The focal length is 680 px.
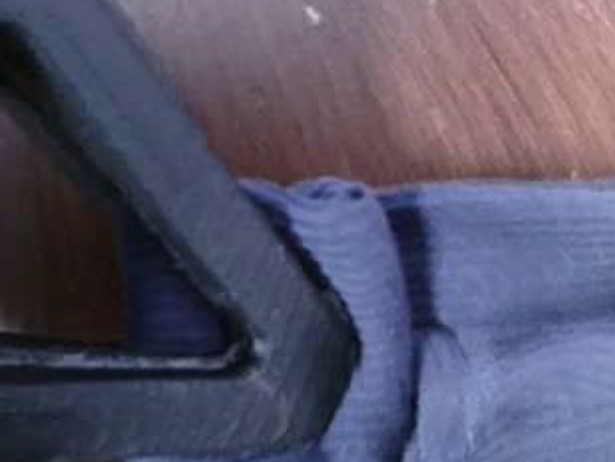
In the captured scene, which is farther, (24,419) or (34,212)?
(34,212)

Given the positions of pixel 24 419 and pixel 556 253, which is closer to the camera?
pixel 24 419

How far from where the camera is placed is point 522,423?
0.082 meters

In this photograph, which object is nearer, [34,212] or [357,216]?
[357,216]

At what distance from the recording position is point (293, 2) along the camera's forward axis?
0.111 m

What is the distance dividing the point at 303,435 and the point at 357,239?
0.025m

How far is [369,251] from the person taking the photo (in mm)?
82

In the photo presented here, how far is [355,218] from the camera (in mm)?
82

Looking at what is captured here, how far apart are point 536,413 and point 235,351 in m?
0.039

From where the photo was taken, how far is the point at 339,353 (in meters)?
0.086

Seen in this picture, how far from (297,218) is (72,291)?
0.056m

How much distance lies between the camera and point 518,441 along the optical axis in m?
0.082

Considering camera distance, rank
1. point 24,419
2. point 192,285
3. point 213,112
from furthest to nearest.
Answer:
point 213,112 > point 192,285 > point 24,419

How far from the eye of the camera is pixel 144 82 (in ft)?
0.208

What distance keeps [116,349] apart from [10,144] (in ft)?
0.238

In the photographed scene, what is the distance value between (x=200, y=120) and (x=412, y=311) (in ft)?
0.168

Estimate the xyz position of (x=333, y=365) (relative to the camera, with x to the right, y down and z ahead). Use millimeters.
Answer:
(3, 17, 85)

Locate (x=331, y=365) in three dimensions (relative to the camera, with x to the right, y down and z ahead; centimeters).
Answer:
(0.3, 1.7, 8.5)

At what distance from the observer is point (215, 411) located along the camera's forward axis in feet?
0.246

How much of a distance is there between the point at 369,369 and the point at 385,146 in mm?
36

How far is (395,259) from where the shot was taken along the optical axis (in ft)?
0.274

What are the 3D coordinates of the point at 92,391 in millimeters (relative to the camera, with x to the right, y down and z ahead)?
(-21, 16, 64)

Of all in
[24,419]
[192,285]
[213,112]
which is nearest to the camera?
[24,419]
